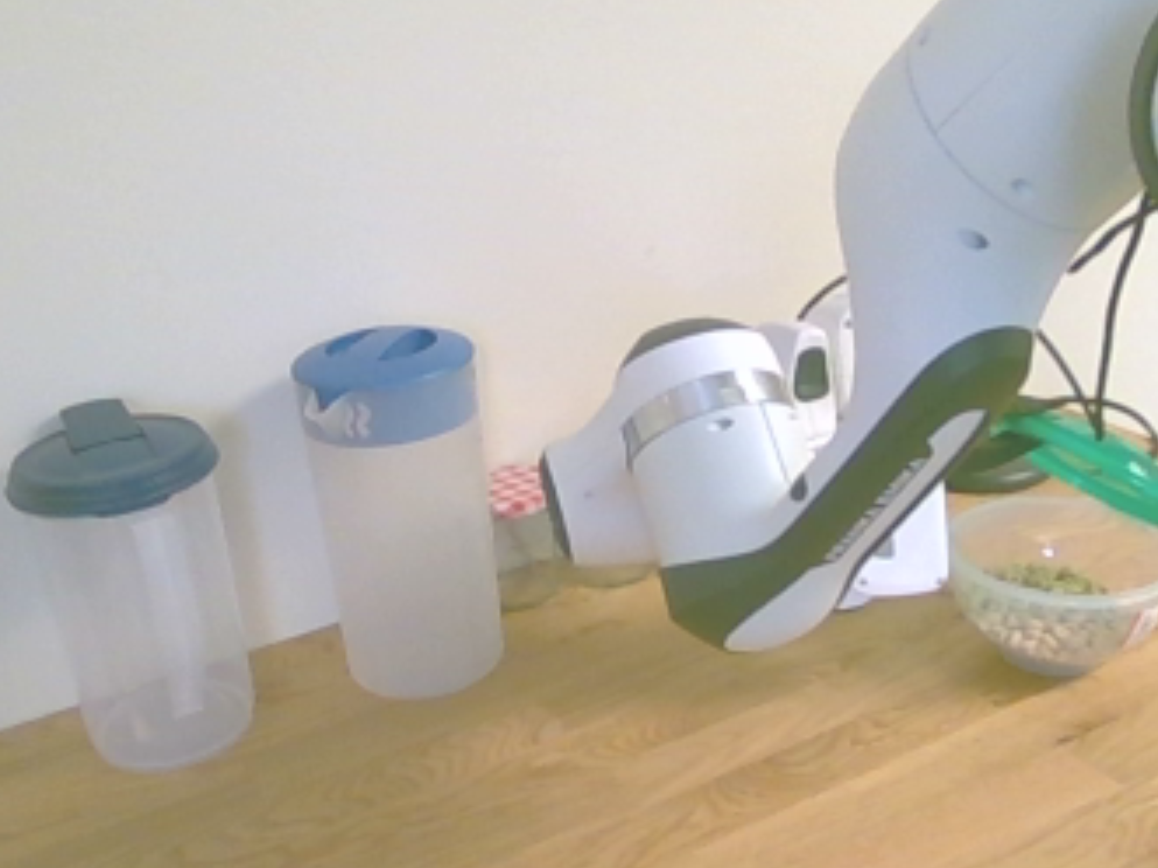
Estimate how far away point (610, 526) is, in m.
0.787
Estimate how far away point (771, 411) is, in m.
0.717
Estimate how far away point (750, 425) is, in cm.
70.9
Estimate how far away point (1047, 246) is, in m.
0.538
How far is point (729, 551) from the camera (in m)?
0.688
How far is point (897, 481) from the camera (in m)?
0.611
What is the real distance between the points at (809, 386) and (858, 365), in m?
0.226
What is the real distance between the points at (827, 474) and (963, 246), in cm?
13.2
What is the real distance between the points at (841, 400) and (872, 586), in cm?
12.8
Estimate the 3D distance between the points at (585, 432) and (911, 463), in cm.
23.4
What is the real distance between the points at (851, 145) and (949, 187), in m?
0.055
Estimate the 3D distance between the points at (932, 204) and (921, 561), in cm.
39.8
